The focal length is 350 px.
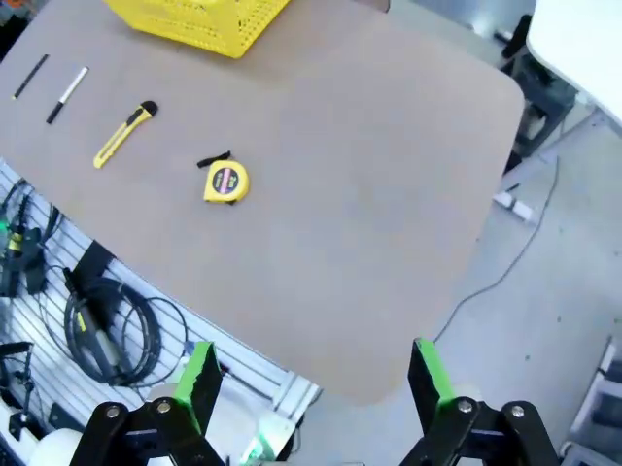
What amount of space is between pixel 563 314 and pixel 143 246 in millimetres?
1706

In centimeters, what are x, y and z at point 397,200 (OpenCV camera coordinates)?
(12.0, -5.7, 48.4)

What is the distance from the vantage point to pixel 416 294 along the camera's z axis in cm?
46.4

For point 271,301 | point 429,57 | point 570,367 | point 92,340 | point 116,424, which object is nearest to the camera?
point 116,424

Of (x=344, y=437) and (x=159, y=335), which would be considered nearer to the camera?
(x=159, y=335)

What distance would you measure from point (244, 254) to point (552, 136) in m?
1.741

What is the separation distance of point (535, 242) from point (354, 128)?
4.365 feet

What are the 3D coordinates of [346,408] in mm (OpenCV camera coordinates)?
(143, 680, 1325)

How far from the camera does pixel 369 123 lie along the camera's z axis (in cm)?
50.2

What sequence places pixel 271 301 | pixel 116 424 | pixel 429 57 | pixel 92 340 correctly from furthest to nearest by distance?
pixel 92 340 > pixel 429 57 > pixel 271 301 > pixel 116 424

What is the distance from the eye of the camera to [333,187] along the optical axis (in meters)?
0.489

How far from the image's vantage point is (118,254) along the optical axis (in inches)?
19.22

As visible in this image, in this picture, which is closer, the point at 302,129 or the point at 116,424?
the point at 116,424

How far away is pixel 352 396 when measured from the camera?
44.8 centimetres

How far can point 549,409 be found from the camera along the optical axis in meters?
1.277

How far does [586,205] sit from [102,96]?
1999mm

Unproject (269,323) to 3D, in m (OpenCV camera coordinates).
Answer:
(-0.056, 0.111, 0.465)

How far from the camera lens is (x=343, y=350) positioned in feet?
1.497

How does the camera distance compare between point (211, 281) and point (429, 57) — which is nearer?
point (211, 281)

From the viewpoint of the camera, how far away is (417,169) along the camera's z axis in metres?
0.490

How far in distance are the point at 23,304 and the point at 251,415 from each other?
0.604 metres

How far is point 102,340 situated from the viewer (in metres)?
0.568

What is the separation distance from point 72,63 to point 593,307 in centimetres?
218.1
